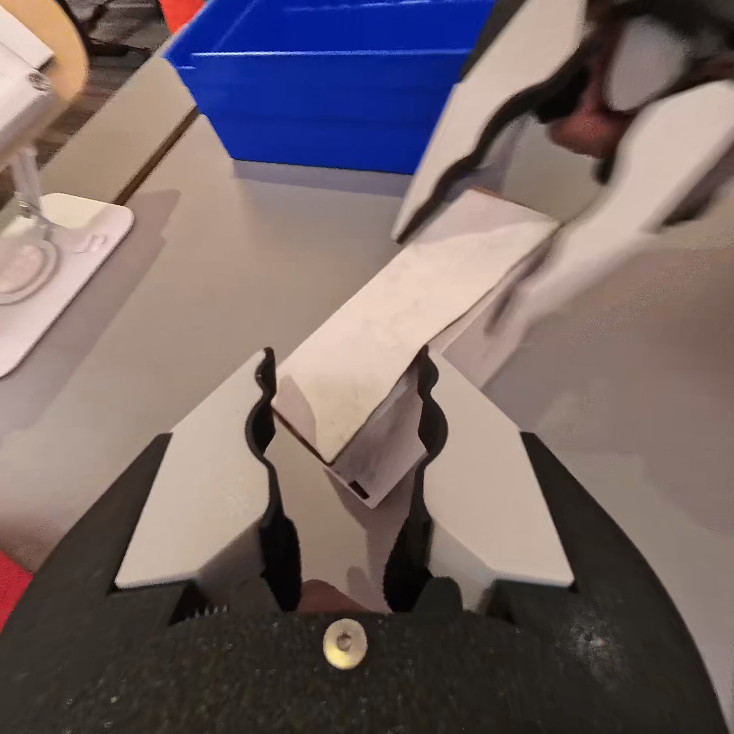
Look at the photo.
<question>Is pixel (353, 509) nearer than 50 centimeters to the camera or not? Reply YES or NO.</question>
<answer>YES</answer>
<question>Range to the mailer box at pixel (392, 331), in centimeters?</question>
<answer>15.8</answer>
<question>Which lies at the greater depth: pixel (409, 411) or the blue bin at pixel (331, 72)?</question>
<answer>blue bin at pixel (331, 72)</answer>
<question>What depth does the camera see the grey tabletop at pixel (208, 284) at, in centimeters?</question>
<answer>34.1</answer>
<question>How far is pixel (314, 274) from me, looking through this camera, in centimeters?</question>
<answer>32.7</answer>
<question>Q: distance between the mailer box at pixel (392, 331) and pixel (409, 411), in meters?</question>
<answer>0.036</answer>
